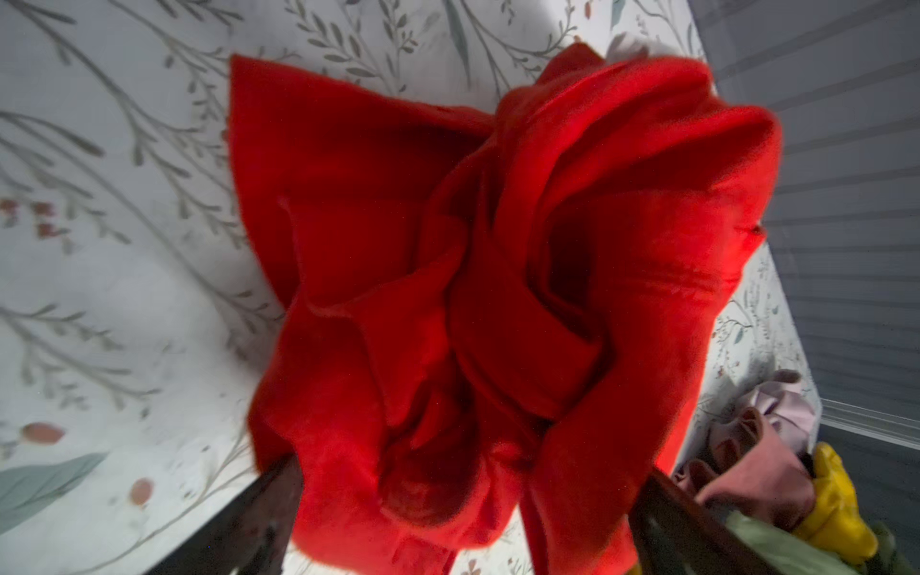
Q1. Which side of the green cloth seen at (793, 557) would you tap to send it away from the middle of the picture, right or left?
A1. Left.

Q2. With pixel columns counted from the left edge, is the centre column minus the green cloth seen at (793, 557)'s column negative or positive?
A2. Negative.

